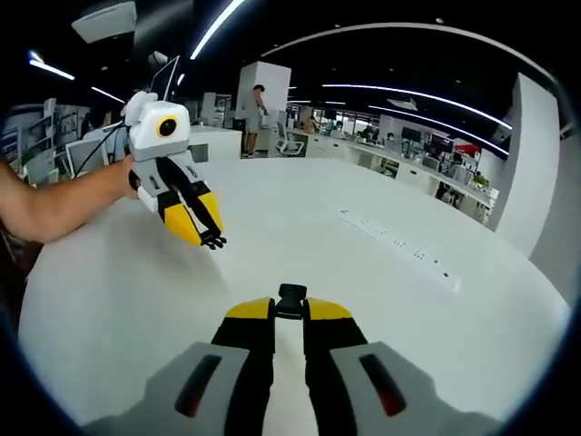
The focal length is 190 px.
Input: Estimate depth: the spot at pixel [283, 191].
(a) 0.222 m
(b) 0.116 m
(c) 0.426 m
Output: c
Input: Need depth of the spot at pixel [239, 190] from the camera.
(a) 0.402 m
(b) 0.246 m
(c) 0.151 m
Output: a
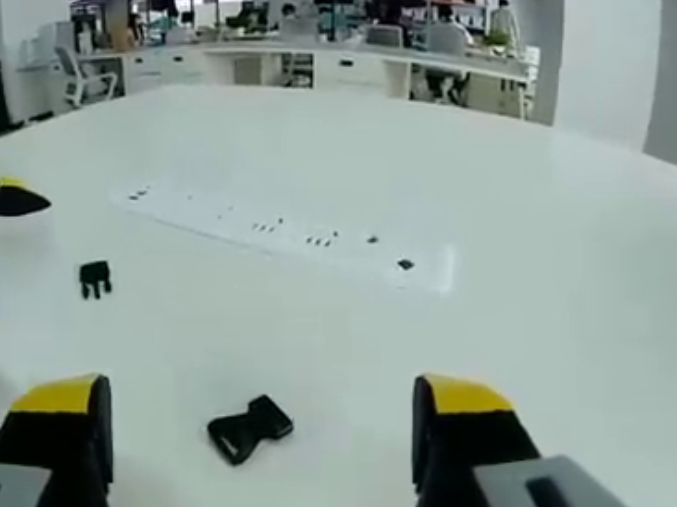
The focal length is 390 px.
Input: Estimate depth: the spot at pixel [568, 356].
(a) 0.537 m
(b) 0.176 m
(c) 0.101 m
(d) 0.307 m
Output: b
Input: Need depth of the spot at pixel [359, 346] from the camera.
(a) 0.562 m
(b) 0.319 m
(c) 0.181 m
Output: c
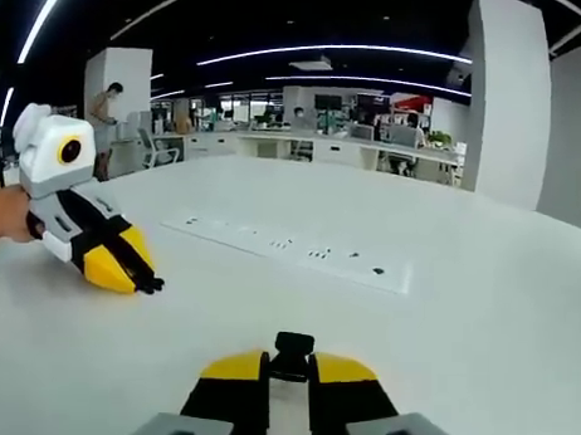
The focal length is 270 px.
Input: Estimate depth: the spot at pixel [404, 423].
(a) 0.049 m
(b) 0.017 m
(c) 0.029 m
Output: a
Input: Need depth of the spot at pixel [425, 215] from the camera.
(a) 0.264 m
(b) 0.380 m
Output: b
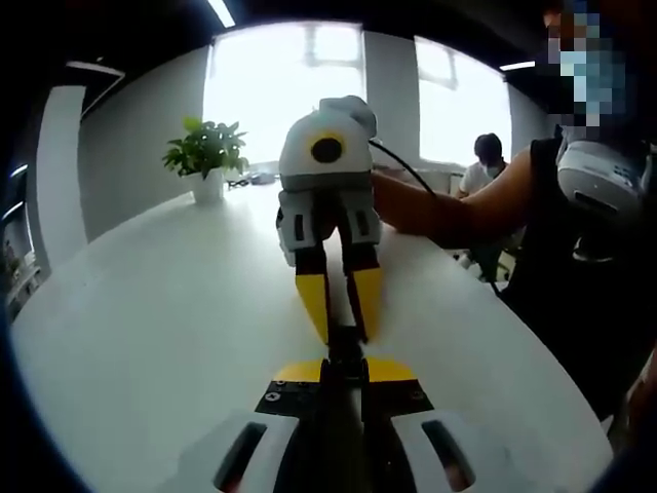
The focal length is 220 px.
Input: Estimate depth: the spot at pixel [285, 104].
(a) 1.755 m
(b) 3.388 m
(c) 6.542 m
Output: a
Input: Need depth of the spot at pixel [210, 252] from the camera.
(a) 0.292 m
(b) 0.133 m
Output: a
